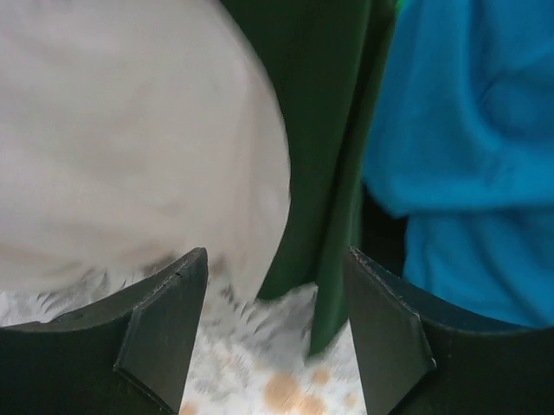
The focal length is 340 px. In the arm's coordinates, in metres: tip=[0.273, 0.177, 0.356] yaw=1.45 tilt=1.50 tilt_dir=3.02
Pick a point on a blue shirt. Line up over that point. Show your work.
Blue shirt: pixel (460, 157)
Where the gripper would land: (272, 386)
Gap right in the image ≈ 0.158 m
Gap up in the image ≈ 0.136 m
Image right, in the arm's axes = (cos(yaw), sin(yaw)) = (cos(1.45), sin(1.45)) = (0.121, 0.993)
Image up, in the arm's axes = (-sin(yaw), cos(yaw)) = (-0.993, 0.121)
Move = gap right × image right + gap up × image up = 0.158 × (0.121, 0.993) + 0.136 × (-0.993, 0.121) = (-0.116, 0.173) m
Target = tip + move = (0.273, 0.177) + (-0.116, 0.173) = (0.157, 0.350) m
Length of the move = √((-0.116)² + 0.173²) = 0.208 m
Lined up before moving (within 0.02 m)? 0.208 ≥ 0.02, so no
